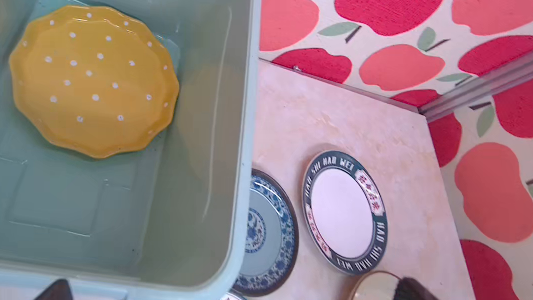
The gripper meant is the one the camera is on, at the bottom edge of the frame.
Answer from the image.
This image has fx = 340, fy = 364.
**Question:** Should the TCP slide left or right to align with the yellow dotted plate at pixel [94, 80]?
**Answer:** left

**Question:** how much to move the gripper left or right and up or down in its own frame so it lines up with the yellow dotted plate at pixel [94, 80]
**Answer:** 0.170 meters to the left, then 0.079 meters down

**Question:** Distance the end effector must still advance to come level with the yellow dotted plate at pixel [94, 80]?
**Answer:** approx. 0.327 meters

